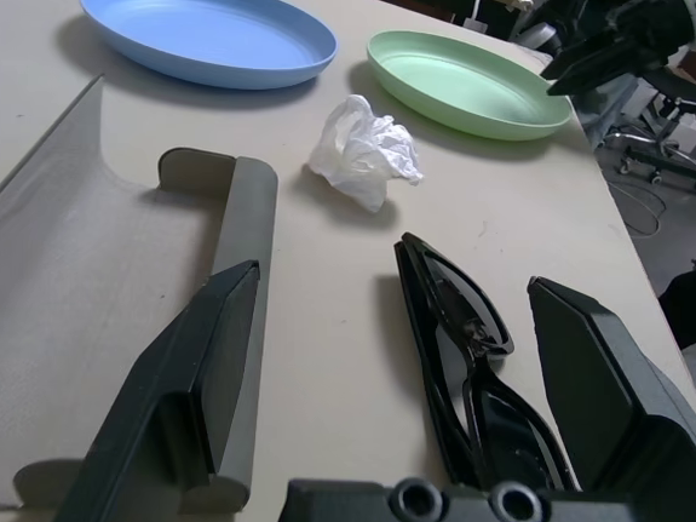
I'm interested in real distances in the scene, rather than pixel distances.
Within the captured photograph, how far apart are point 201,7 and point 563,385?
0.448 meters

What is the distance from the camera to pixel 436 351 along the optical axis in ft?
0.634

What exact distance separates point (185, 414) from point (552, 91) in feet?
1.503

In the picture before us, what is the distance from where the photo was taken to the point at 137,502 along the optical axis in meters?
0.069

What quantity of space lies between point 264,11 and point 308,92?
12.7 cm

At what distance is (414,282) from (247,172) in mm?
92

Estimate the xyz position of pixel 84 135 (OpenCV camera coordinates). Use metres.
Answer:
(-0.107, -0.051, 0.192)

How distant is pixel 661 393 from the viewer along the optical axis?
0.080m

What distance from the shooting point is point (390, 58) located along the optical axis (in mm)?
465

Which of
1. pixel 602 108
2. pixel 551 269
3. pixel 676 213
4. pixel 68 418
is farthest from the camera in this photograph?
pixel 676 213

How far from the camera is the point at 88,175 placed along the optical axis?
0.216 metres

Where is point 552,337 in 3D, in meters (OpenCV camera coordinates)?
(0.048, 0.018, 0.111)

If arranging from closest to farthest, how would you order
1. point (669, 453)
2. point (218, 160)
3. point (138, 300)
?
point (669, 453) < point (138, 300) < point (218, 160)

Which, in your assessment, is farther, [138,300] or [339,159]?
[339,159]

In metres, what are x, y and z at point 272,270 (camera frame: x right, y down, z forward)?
(-0.035, 0.005, 0.220)

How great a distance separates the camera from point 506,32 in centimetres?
106.5

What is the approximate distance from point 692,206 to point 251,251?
3.348 meters

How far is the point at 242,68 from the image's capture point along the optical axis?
31.0 cm

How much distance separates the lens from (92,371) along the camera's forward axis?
15.9 cm

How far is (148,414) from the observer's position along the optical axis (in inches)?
2.92

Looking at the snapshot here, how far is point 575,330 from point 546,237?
0.719 ft

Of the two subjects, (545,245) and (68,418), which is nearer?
(68,418)

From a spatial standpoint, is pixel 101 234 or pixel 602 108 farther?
pixel 602 108
